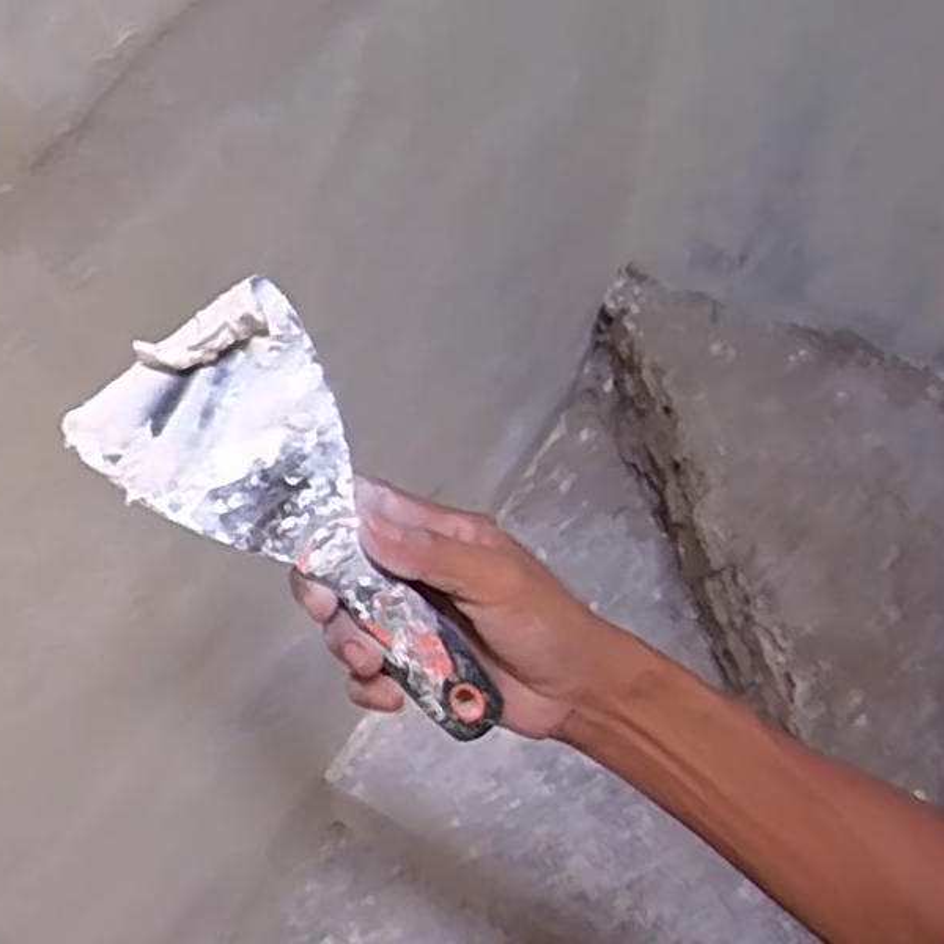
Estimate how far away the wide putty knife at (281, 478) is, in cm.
40.0
